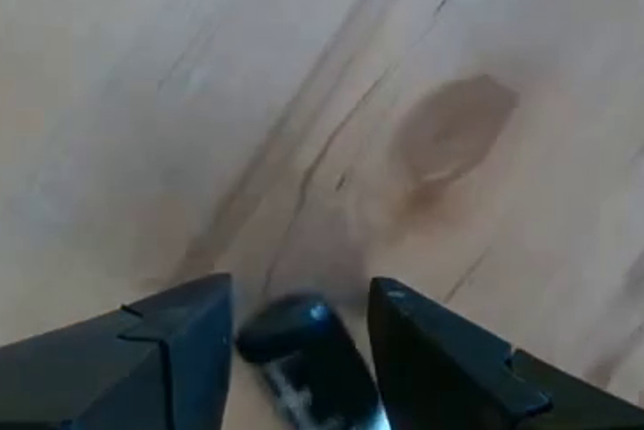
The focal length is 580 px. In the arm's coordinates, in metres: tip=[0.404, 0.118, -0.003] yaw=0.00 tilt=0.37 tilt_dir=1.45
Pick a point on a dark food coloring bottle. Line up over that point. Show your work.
Dark food coloring bottle: at (299, 372)
Spot straight below the gripper: (310, 298)
Gap right in the picture ≈ -0.002 m
Gap up in the picture ≈ -0.014 m
Picture right, in the arm's axes = (cos(yaw), sin(yaw)) = (cos(0.00), sin(0.00)) = (1.000, 0.000)
Picture up, in the arm's axes = (-sin(yaw), cos(yaw)) = (0.000, 1.000)
Move = gap right × picture right + gap up × picture up = -0.002 × (1.000, 0.000) + (-0.014) × (0.000, 1.000) = (-0.002, -0.014) m
Goal = tip + move = (0.404, 0.118) + (-0.002, -0.014) = (0.402, 0.104) m
Length of the move = √((-0.002)² + (-0.014)²) = 0.014 m
Lined up already (within 0.02 m)? 0.014 < 0.02, so yes
